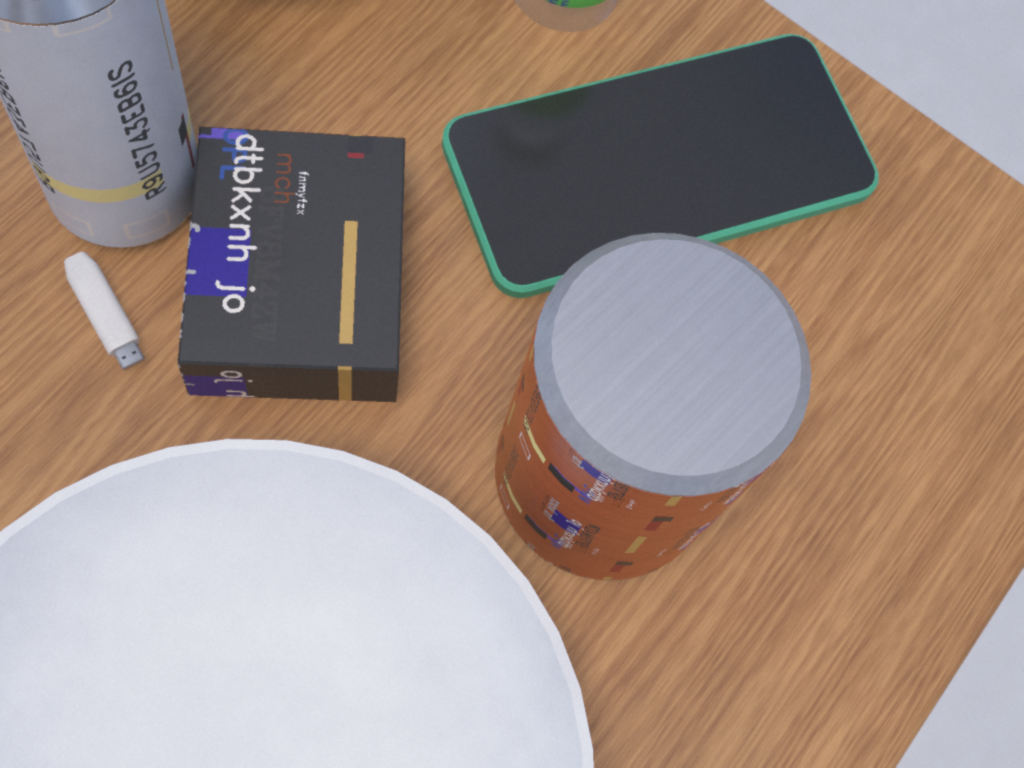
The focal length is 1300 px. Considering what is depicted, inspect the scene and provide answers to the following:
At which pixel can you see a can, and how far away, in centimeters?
(648, 403), 33.0 centimeters

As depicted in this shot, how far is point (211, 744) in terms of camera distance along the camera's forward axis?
39.0 cm

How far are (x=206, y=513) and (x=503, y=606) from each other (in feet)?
0.309

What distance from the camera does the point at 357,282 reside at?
0.420 m

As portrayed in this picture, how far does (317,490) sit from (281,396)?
0.054m

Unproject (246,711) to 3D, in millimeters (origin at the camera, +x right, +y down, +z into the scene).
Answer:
(-81, 100, 394)

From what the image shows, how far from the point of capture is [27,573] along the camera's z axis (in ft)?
1.220

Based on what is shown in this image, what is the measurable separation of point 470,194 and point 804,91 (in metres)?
0.137

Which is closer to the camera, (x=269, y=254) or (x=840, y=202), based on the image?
(x=269, y=254)

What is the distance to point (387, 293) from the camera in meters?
0.419

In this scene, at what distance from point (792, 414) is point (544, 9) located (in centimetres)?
22.5

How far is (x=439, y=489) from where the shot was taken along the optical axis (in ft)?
1.411

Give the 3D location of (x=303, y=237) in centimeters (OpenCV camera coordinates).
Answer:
(-6.8, -4.8, 42.3)

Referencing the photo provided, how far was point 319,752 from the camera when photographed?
393 millimetres

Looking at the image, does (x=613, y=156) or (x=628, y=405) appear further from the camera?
(x=613, y=156)

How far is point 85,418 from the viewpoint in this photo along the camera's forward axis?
0.425m

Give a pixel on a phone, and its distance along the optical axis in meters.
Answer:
[657,158], 0.475 meters

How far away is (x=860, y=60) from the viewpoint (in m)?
1.604
